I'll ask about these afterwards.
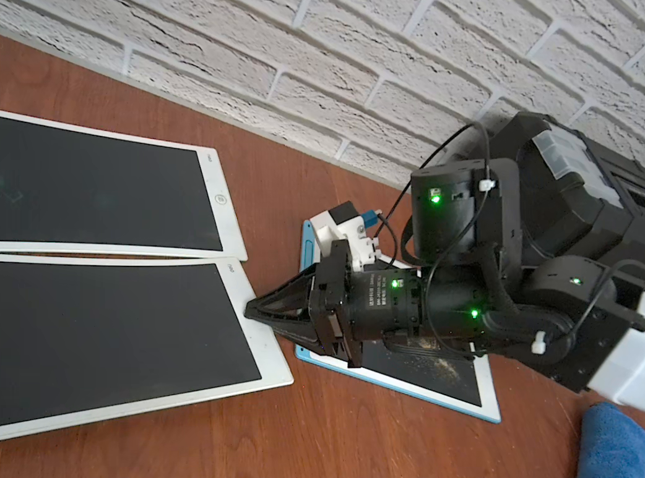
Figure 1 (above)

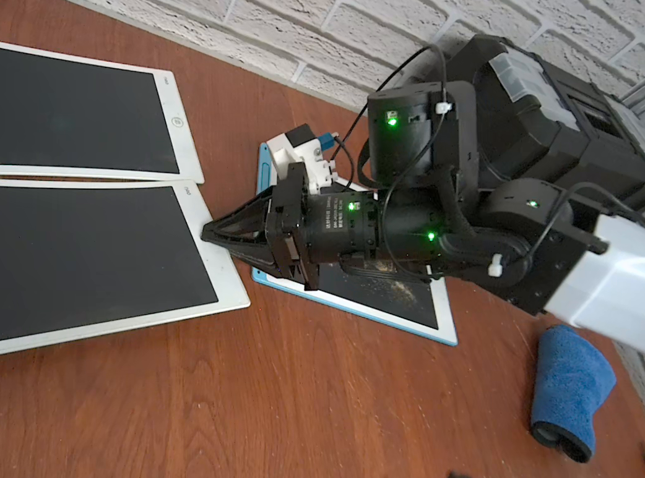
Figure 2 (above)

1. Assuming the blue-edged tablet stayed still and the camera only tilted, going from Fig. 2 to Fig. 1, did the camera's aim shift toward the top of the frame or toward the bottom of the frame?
Toward the top of the frame
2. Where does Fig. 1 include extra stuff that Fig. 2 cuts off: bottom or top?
Top
